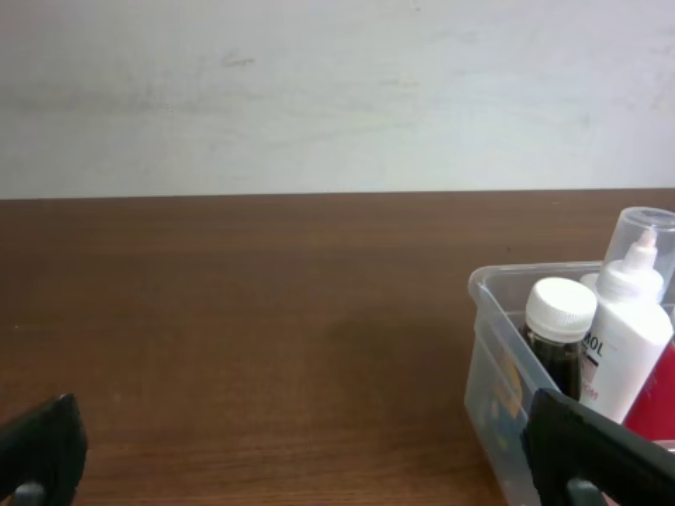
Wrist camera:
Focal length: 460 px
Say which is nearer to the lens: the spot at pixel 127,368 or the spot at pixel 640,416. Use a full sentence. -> From the camera's viewpoint, the closer of the spot at pixel 127,368 and the spot at pixel 640,416 is the spot at pixel 640,416.
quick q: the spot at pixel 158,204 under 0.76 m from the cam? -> yes
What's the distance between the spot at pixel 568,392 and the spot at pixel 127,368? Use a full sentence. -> The segment joining the spot at pixel 568,392 and the spot at pixel 127,368 has a length of 0.293 m.
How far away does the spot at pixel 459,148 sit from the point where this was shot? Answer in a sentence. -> The camera's distance to the spot at pixel 459,148 comes out to 0.620 m.
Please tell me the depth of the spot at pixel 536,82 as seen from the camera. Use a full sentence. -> The spot at pixel 536,82 appears at a camera distance of 0.588 m.
